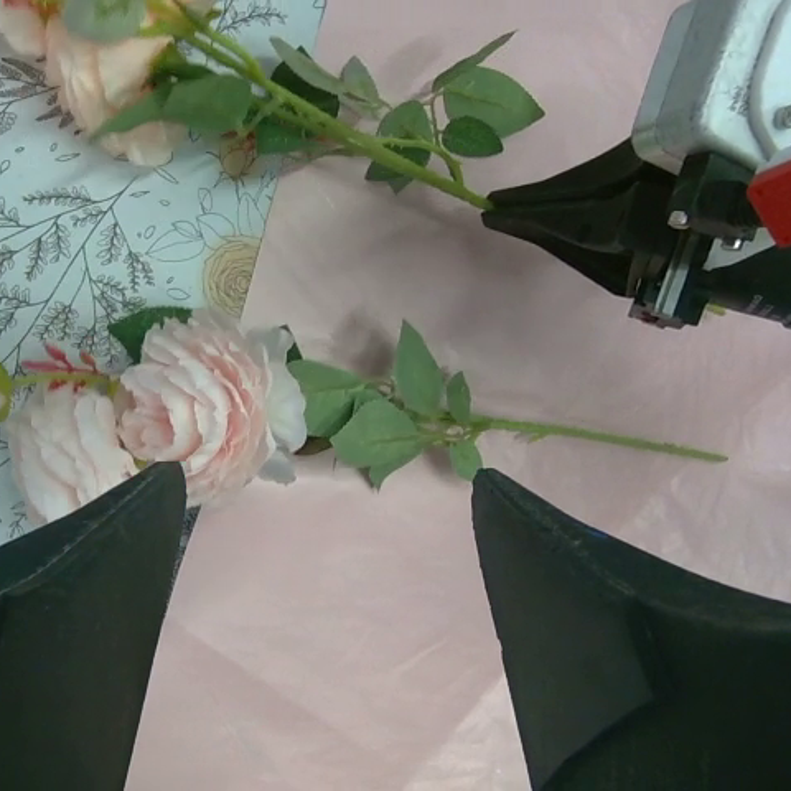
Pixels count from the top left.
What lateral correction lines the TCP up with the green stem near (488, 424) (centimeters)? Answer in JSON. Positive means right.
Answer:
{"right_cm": 8.6}
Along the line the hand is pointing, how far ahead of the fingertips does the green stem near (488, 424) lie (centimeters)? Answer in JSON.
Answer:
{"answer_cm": 13.5}
